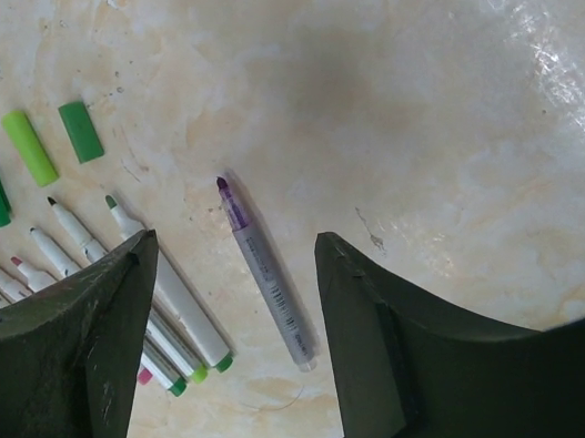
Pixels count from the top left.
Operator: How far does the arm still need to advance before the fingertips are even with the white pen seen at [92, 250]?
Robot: Around 48 mm.
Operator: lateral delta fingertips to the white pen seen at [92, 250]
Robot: Left 83 mm.
